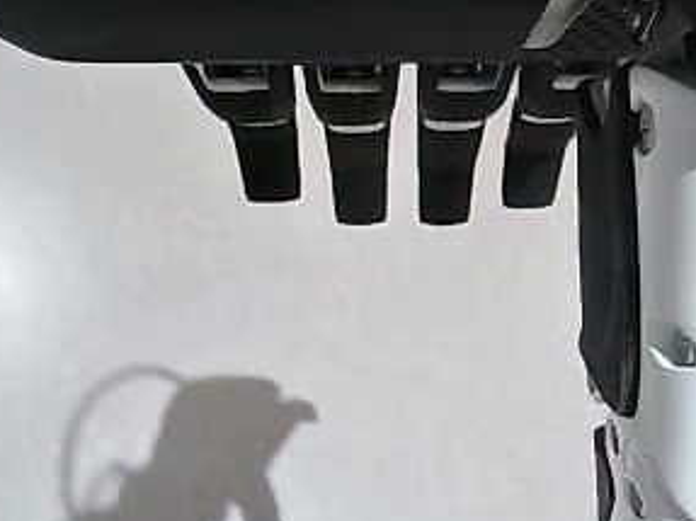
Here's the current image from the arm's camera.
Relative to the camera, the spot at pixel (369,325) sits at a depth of 66.9cm.
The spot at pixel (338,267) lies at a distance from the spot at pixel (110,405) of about 21.2cm.
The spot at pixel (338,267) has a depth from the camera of 68.4cm.
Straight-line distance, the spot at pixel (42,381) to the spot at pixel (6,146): 20.3cm.
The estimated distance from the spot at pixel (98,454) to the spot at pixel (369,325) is 23.1cm.
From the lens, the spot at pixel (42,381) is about 61.3cm away.
